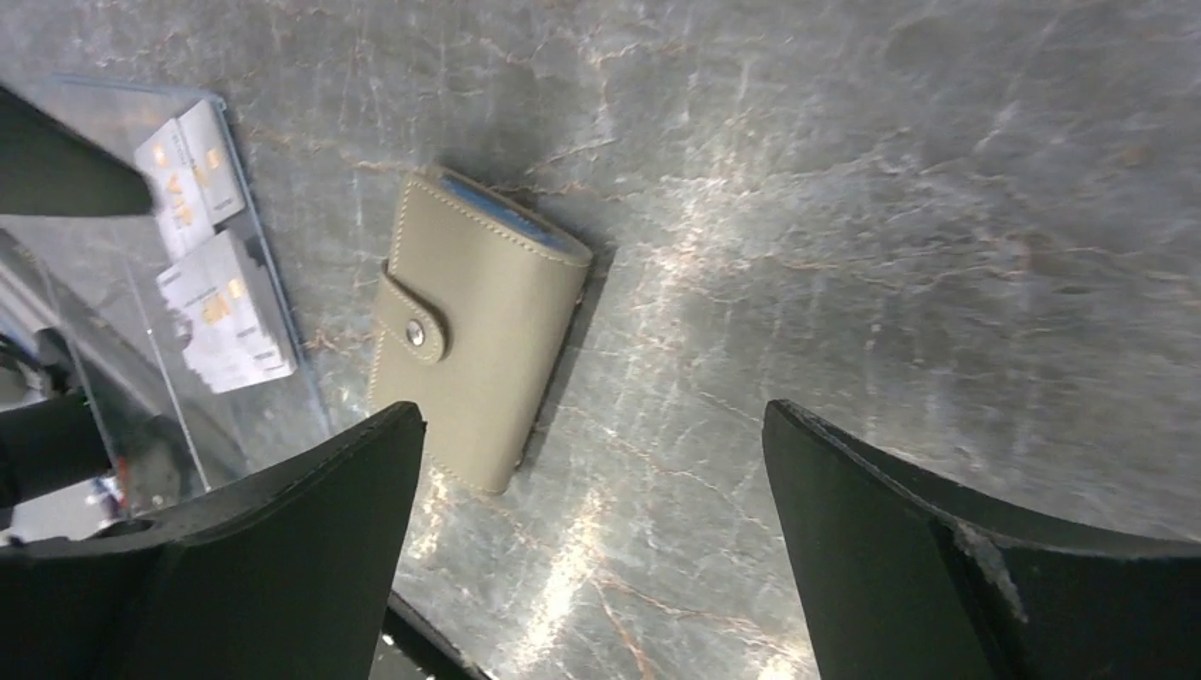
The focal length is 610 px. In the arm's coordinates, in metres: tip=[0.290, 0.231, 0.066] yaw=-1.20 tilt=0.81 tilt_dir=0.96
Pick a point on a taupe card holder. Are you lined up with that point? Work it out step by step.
Taupe card holder: pixel (486, 268)
Where the gripper would land if it went straight down: (684, 359)
Offset right in the picture ≈ -0.063 m
Offset up in the picture ≈ 0.028 m
Picture right, in the arm's axes = (cos(yaw), sin(yaw)) = (cos(-1.20), sin(-1.20)) = (0.362, -0.932)
Picture up, in the arm's axes = (-sin(yaw), cos(yaw)) = (0.932, 0.362)
Move = offset right * picture right + offset up * picture up = -0.063 * (0.362, -0.932) + 0.028 * (0.932, 0.362) = (0.003, 0.069) m
Goal = tip + move = (0.290, 0.231) + (0.003, 0.069) = (0.293, 0.300) m
Distance to move = sqrt(0.003^2 + 0.069^2) = 0.069 m
Lined up (within 0.02 m)? 0.069 >= 0.02, so no
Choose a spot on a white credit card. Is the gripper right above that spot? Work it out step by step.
White credit card: pixel (210, 159)
Where the gripper would land if it went straight down: (684, 359)
Offset right in the picture ≈ -0.250 m
Offset up in the picture ≈ 0.070 m
Picture right, in the arm's axes = (cos(yaw), sin(yaw)) = (cos(-1.20), sin(-1.20)) = (0.362, -0.932)
Picture up, in the arm's axes = (-sin(yaw), cos(yaw)) = (0.932, 0.362)
Move = offset right * picture right + offset up * picture up = -0.250 * (0.362, -0.932) + 0.070 * (0.932, 0.362) = (-0.025, 0.258) m
Goal = tip + move = (0.290, 0.231) + (-0.025, 0.258) = (0.265, 0.489) m
Distance to move = sqrt((-0.025)^2 + 0.258^2) = 0.259 m
Lined up (within 0.02 m)? 0.259 >= 0.02, so no
